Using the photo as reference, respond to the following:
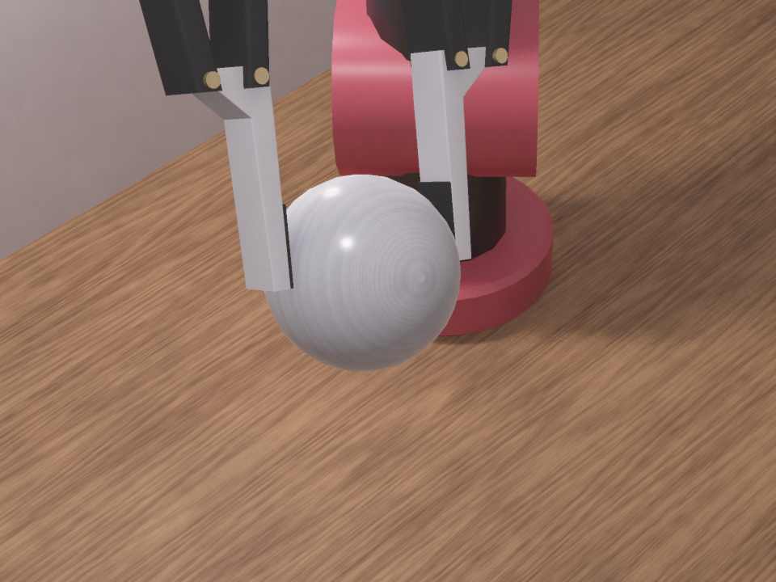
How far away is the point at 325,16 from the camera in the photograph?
1230 mm

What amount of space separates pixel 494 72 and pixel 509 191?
0.151 metres

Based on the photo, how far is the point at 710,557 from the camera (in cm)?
89.9

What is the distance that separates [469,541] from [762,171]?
14.72 inches

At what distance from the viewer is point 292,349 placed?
1.031 meters

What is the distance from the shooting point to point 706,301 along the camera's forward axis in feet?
3.446

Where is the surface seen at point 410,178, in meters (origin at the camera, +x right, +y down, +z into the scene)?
(0.013, -0.064, 0.995)

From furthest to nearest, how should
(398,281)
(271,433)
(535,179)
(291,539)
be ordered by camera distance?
(535,179) → (271,433) → (291,539) → (398,281)

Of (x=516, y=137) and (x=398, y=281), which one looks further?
(x=516, y=137)

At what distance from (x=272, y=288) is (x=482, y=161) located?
0.504m

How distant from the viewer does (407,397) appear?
99.7 centimetres

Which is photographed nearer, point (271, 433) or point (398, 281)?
point (398, 281)

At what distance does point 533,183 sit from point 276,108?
0.198m

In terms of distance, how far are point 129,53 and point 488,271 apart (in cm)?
27.4

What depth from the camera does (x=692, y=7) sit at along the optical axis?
51.35 inches

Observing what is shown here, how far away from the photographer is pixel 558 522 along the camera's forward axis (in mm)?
920

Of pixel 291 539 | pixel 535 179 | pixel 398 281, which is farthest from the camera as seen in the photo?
pixel 535 179

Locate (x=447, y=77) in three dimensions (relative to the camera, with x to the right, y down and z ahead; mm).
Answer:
(17, -62, 509)

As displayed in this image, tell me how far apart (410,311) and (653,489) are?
0.485m

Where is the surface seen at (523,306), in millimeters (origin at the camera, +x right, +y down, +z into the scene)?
(80, 9, 1040)

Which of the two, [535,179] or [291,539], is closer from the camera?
[291,539]

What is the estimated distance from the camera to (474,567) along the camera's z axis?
0.899 metres

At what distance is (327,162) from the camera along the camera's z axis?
1.172m
